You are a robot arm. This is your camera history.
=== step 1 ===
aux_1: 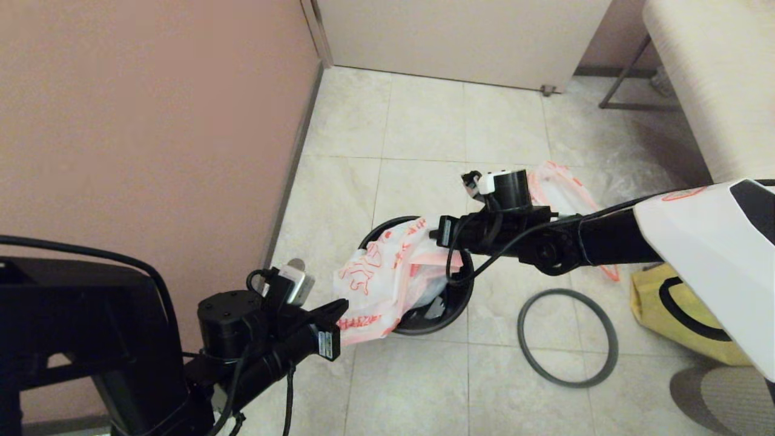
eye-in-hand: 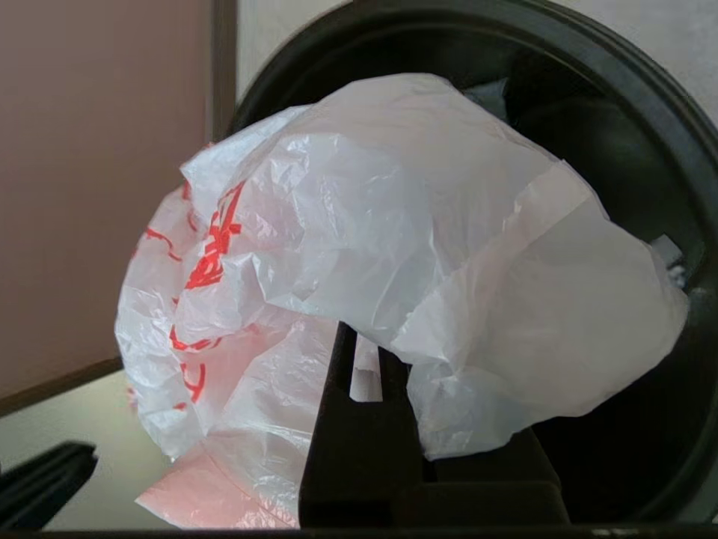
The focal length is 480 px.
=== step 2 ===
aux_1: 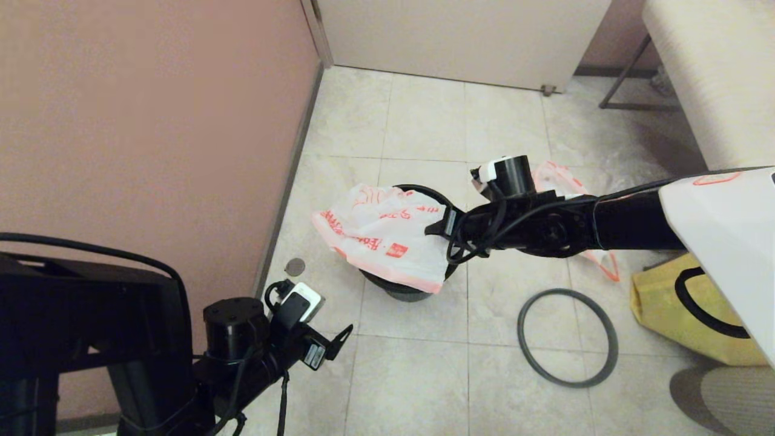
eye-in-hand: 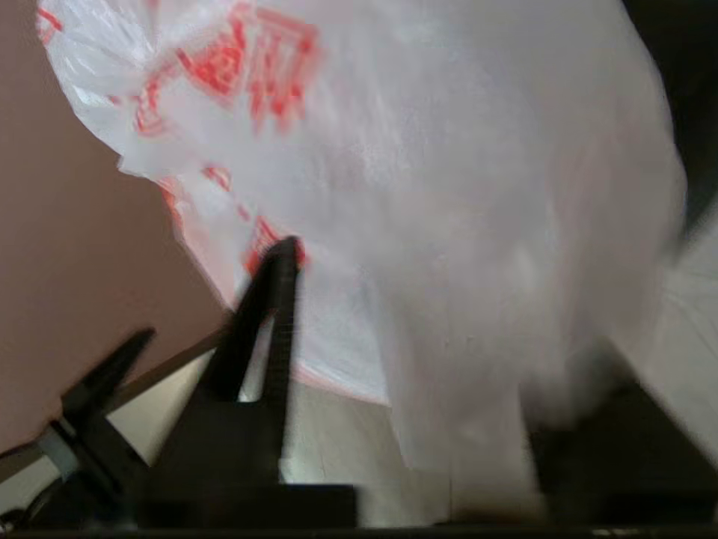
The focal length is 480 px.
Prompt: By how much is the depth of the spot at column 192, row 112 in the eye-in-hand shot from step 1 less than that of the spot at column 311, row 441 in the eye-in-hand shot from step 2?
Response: 38.2 cm

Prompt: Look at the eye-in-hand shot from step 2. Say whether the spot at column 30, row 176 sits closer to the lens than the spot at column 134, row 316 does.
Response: Yes

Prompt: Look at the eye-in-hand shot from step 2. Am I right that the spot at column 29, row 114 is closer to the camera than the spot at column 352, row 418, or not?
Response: Yes

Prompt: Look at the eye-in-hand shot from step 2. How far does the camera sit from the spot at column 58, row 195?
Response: Around 54.0 cm

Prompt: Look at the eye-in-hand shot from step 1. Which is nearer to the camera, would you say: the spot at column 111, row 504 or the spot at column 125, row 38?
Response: The spot at column 125, row 38

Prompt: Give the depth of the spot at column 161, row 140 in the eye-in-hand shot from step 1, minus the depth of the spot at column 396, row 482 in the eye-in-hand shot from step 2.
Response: -24.1 cm

